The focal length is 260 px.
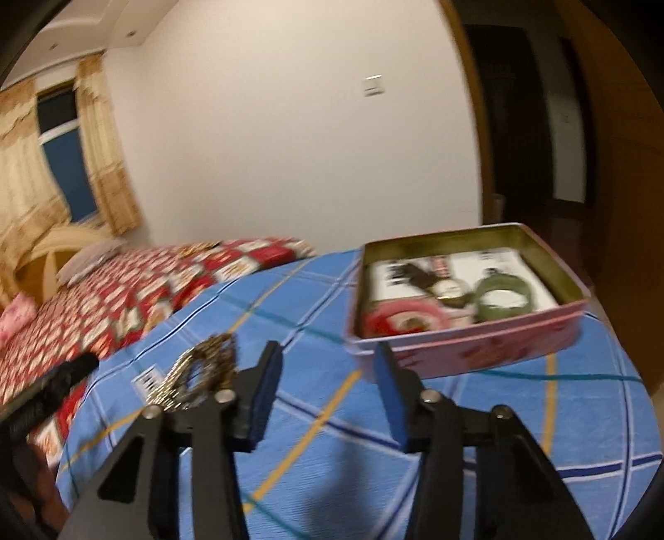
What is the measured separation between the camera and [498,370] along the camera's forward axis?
15.4 centimetres

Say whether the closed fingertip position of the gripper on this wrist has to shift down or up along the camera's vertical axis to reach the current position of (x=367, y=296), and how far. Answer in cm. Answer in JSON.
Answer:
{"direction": "up", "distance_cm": 2.4}

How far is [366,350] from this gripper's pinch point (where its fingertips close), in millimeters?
47

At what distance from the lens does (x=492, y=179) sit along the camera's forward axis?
0.921m

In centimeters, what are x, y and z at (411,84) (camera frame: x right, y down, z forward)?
(39.4, -90.4, 83.9)

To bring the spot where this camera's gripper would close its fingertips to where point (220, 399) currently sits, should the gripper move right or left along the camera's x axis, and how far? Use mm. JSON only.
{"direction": "left", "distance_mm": 35}

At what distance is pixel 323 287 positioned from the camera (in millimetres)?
309

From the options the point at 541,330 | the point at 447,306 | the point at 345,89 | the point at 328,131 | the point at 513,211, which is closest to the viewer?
the point at 541,330

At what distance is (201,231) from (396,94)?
6.259 ft

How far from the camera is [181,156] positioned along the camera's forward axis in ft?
5.540

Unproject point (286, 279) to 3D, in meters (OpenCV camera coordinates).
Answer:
(-0.052, -0.006, 0.341)

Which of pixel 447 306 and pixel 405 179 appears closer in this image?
pixel 447 306

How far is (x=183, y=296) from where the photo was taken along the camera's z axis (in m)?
0.405

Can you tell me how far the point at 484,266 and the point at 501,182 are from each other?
264.8cm

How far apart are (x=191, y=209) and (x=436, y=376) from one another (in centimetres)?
233.0

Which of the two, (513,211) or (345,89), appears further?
(513,211)

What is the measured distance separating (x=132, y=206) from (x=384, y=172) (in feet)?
6.514

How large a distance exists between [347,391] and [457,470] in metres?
0.145

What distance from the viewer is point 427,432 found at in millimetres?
62

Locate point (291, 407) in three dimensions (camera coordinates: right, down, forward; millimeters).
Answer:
(-26, 95, 181)

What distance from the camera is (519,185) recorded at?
6.345 ft

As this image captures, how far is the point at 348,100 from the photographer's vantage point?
1.012 metres

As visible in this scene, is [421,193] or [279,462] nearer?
[279,462]

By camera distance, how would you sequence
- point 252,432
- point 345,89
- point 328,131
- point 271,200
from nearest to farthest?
point 252,432, point 345,89, point 328,131, point 271,200

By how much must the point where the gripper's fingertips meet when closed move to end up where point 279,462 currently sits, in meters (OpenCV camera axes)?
(-0.031, 0.084, 0.011)

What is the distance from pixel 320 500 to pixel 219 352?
0.167m

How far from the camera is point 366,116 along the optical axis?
1027mm
